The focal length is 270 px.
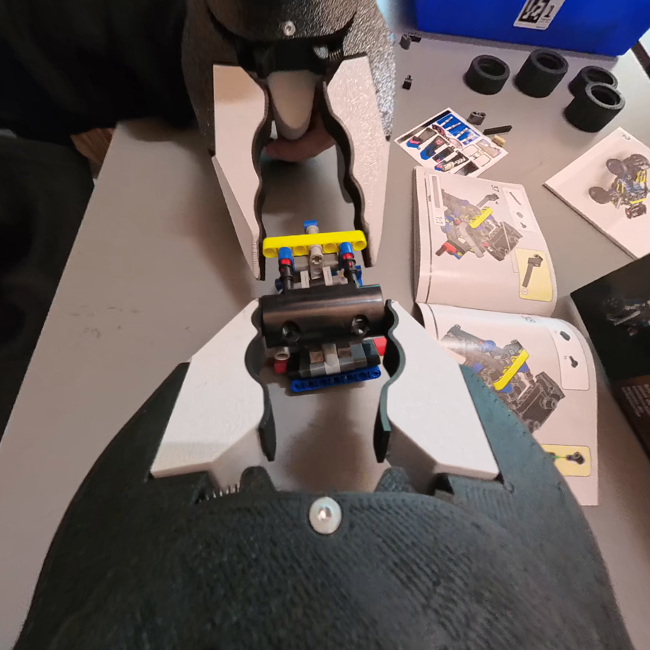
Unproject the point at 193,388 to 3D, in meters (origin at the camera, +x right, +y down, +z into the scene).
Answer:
(-0.039, 0.019, 0.080)

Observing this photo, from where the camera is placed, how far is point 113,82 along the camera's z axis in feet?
0.71

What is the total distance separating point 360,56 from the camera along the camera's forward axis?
0.450 feet

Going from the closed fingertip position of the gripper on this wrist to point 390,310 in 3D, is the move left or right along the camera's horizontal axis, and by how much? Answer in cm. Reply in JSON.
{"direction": "right", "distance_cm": 2.9}

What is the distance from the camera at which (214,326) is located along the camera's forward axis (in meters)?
0.19

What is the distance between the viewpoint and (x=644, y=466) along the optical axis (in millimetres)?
177

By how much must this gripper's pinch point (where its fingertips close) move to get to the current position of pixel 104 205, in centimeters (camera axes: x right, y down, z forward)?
(-17.0, -7.8, 5.8)

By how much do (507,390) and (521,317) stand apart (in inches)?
2.21

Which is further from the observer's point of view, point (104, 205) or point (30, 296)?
point (104, 205)

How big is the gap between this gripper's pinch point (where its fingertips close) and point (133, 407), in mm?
133

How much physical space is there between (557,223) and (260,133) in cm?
26.1

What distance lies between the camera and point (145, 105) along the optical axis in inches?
9.16

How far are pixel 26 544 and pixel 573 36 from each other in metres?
0.67

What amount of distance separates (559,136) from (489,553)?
1.301 feet

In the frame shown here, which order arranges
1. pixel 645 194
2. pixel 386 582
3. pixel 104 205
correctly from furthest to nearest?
pixel 645 194
pixel 104 205
pixel 386 582

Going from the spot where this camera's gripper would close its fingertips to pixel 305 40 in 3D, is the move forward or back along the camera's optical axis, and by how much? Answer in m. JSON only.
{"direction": "back", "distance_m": 0.021}

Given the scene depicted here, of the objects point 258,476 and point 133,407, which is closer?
point 258,476

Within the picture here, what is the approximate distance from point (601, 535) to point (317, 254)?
0.770 feet

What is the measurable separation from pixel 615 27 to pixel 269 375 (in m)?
0.55

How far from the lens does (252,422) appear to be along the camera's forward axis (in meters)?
0.07

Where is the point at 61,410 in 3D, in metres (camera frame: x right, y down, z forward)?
(-0.156, 0.050, 0.161)

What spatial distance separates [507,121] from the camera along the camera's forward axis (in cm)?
28.4

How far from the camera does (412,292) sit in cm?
20.8

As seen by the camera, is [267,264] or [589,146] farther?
[589,146]

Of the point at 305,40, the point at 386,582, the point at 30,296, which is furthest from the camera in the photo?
the point at 30,296

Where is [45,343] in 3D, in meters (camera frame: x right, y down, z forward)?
(-0.177, 0.011, 0.173)

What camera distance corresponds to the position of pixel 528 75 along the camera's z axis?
11.45 inches
